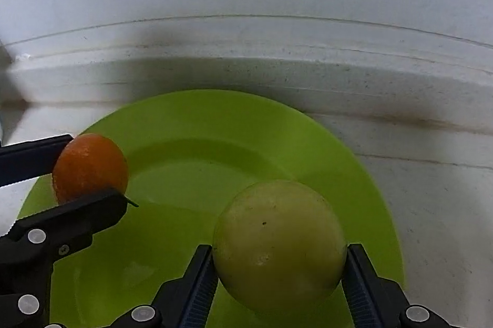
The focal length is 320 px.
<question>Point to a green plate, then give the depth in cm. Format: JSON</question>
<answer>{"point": [223, 129], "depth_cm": 18.3}</answer>
